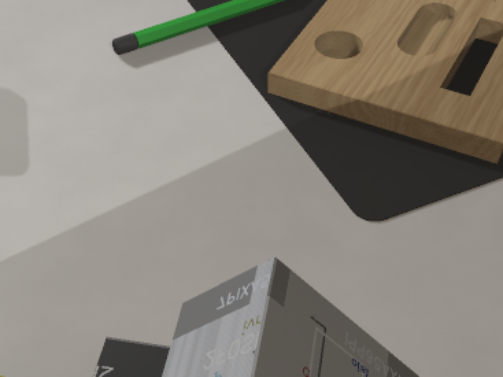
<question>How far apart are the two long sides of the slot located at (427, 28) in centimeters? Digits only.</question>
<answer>2.3</answer>
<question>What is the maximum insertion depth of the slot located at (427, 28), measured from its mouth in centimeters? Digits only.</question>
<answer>0.7</answer>
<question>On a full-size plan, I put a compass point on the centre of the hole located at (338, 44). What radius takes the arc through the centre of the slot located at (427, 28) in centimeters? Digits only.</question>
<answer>5.5</answer>
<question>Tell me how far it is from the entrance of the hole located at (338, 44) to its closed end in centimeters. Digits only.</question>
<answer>1.3</answer>
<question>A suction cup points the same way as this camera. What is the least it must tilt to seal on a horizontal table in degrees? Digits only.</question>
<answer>46</answer>
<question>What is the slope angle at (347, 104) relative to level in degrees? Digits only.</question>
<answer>89</answer>
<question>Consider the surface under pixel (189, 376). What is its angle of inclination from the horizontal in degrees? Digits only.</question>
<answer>45</answer>
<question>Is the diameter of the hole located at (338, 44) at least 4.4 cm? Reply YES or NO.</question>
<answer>NO</answer>
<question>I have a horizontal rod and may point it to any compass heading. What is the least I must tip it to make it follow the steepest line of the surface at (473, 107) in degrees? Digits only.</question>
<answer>0</answer>
